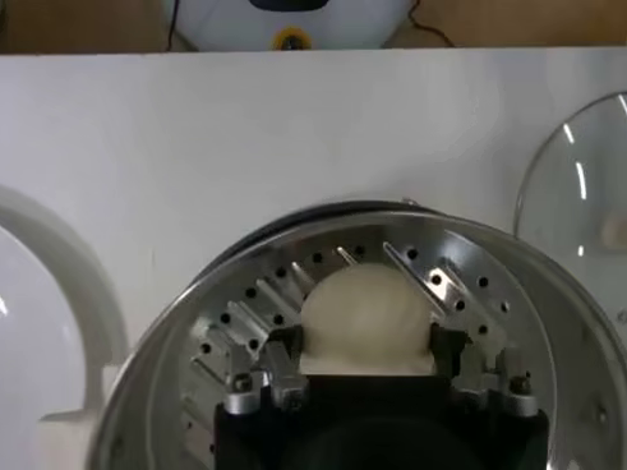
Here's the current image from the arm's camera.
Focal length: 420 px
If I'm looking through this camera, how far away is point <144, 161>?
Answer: I'd estimate 39.8 cm.
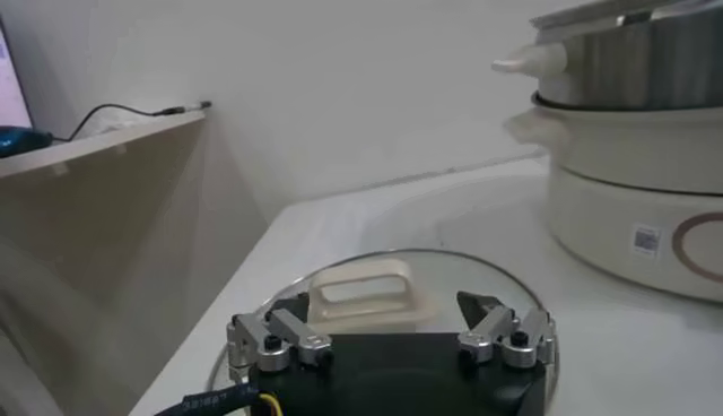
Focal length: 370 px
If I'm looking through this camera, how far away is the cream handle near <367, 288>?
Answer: I'd estimate 31.3 cm.
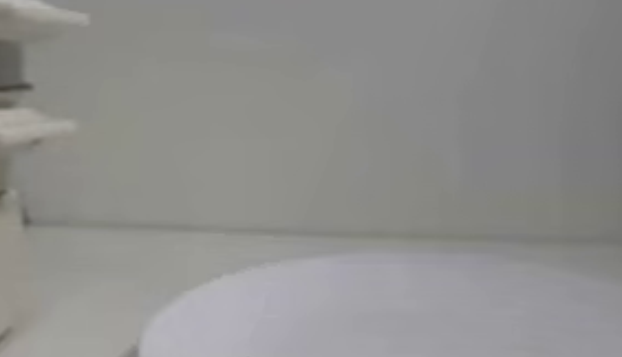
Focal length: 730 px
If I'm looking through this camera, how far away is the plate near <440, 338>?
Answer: I'd estimate 43.7 cm.
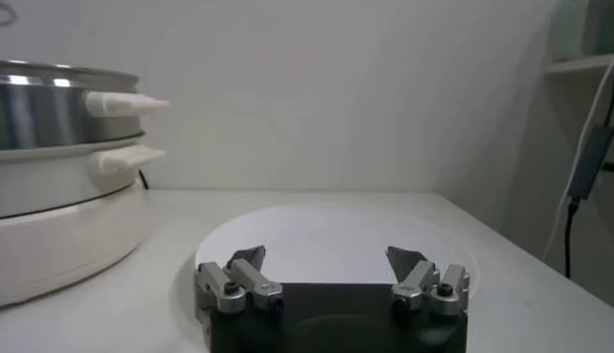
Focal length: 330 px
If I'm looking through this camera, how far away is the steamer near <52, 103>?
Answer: I'd estimate 28.9 cm.
